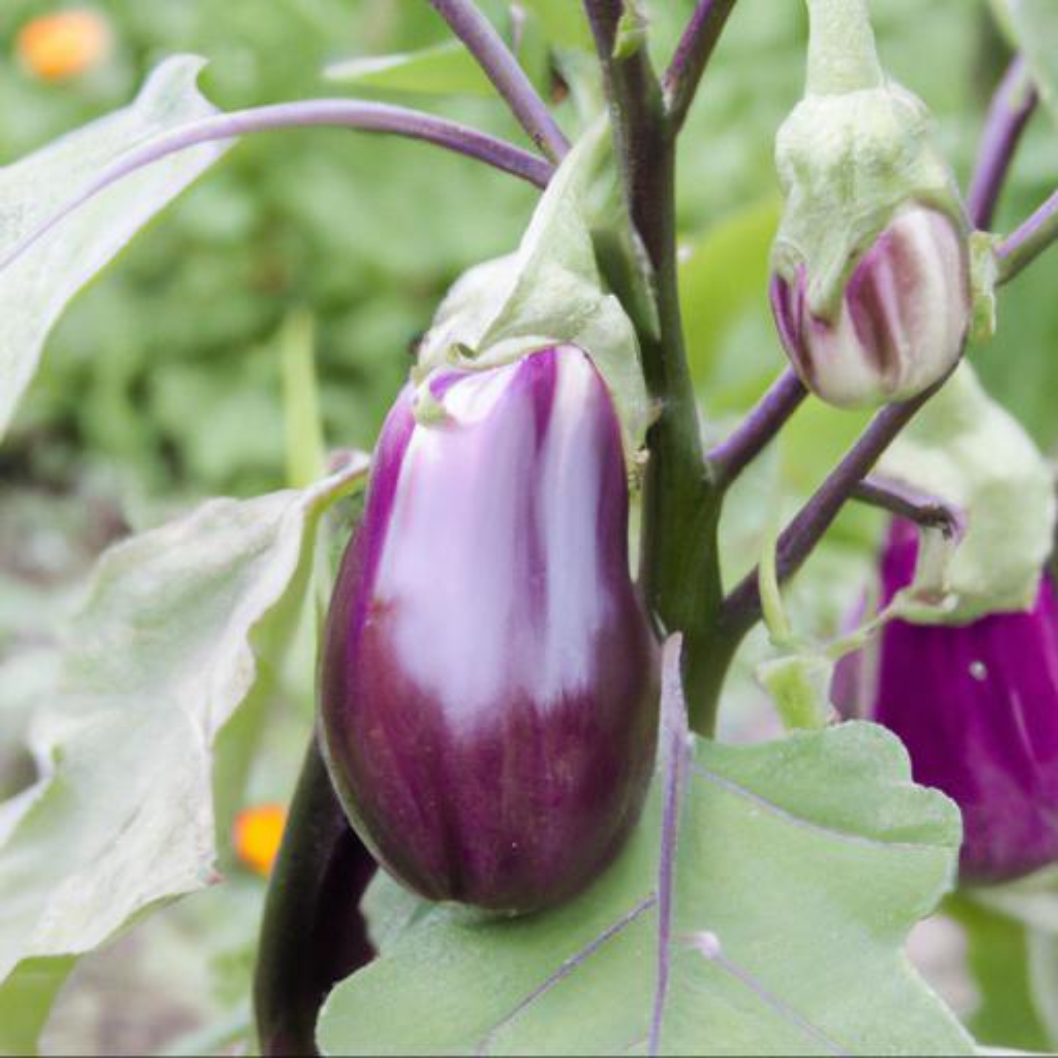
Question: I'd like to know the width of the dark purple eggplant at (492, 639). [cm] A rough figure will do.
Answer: approx. 7 cm

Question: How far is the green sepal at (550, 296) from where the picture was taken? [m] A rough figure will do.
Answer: approx. 0.68 m

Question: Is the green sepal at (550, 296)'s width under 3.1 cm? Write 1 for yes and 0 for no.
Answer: 0

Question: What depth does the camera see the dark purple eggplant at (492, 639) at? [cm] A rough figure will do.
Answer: approx. 66 cm

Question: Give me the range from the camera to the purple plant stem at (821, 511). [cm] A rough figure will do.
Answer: approx. 76 cm

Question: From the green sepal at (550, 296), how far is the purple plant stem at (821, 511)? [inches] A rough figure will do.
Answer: approx. 5 in

